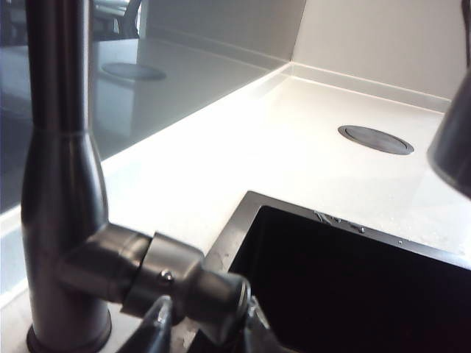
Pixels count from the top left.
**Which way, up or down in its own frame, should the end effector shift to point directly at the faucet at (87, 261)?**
down

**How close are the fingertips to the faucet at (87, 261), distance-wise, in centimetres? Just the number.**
9.7

